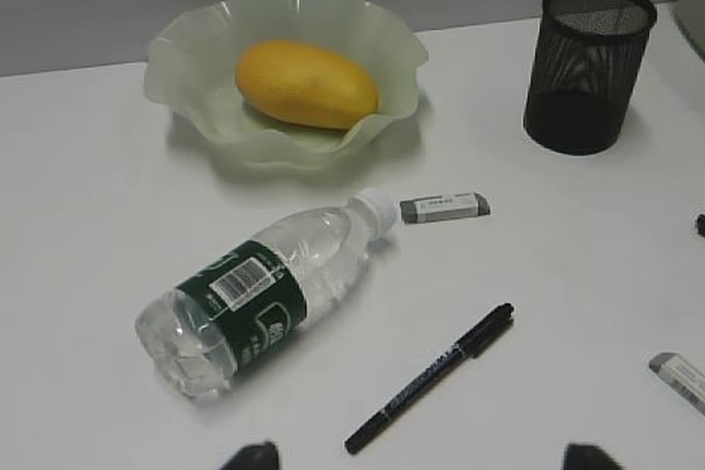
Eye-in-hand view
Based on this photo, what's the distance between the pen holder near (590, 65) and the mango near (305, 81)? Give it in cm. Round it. ~20 cm.
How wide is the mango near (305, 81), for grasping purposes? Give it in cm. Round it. ~6 cm.
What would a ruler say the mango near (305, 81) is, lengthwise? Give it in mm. ~112 mm.
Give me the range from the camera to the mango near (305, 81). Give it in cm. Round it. ~54 cm.
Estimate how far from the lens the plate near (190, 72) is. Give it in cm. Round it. ~58 cm.
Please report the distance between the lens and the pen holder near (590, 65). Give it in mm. ~511 mm.
